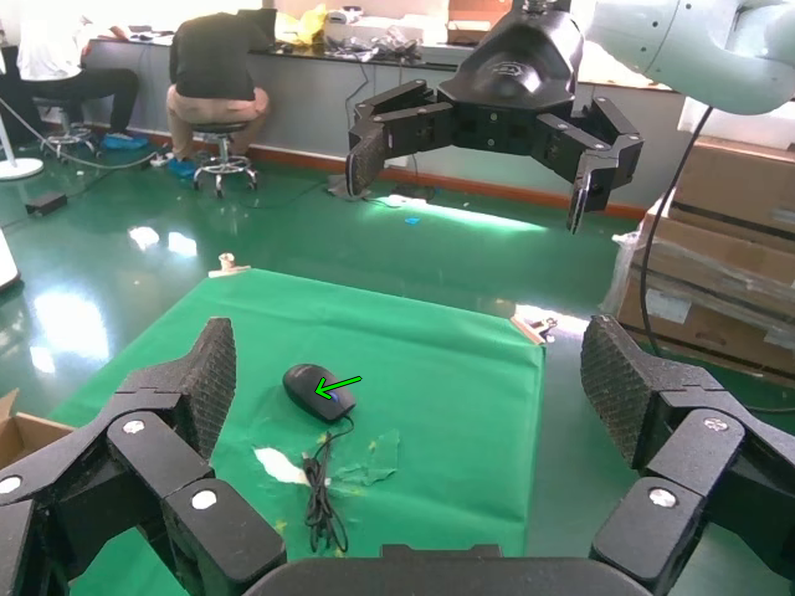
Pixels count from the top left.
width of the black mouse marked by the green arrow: 59mm.
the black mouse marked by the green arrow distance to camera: 679mm.
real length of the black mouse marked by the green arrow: 98mm.
